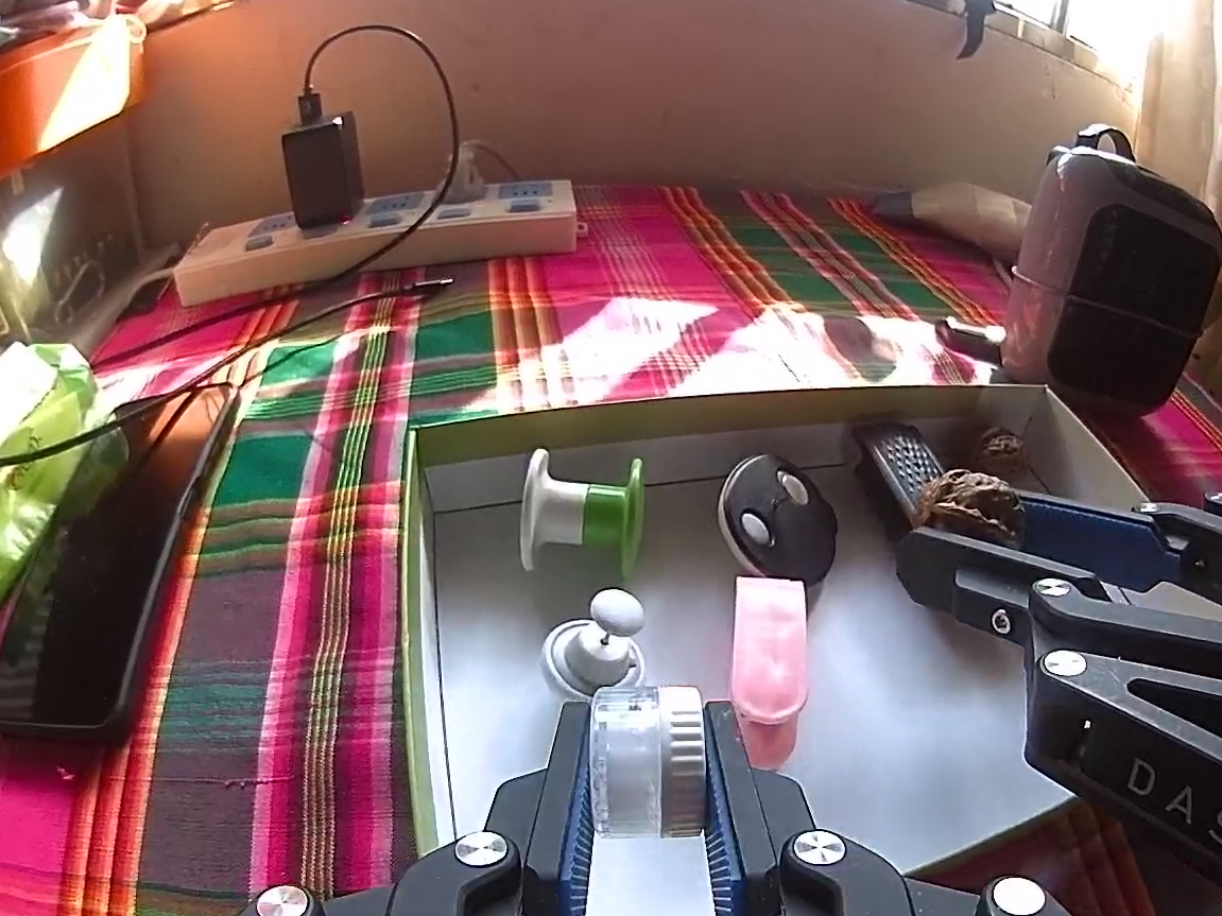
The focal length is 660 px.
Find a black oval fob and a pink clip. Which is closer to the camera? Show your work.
Black oval fob: pixel (774, 514), depth ≈ 18.2 cm
Pink clip: pixel (766, 657), depth ≈ 14.8 cm
Comparison: 14.8 < 18.2
Closer: pink clip
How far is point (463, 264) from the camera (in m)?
0.335
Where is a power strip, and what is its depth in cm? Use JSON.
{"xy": [373, 236], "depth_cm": 31.6}
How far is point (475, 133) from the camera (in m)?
0.413
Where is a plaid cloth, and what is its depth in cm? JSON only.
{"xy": [254, 684], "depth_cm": 16.1}
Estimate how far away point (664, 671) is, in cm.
17.2
